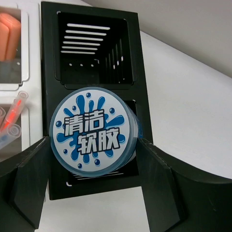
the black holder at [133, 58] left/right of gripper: Right.
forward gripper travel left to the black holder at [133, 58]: 0.10 metres.
